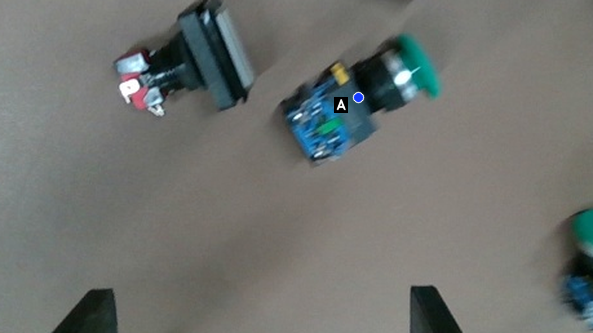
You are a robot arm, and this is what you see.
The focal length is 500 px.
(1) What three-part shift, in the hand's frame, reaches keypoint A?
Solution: right by 4.2 centimeters, up by 5.8 centimeters and forward by 9.2 centimeters
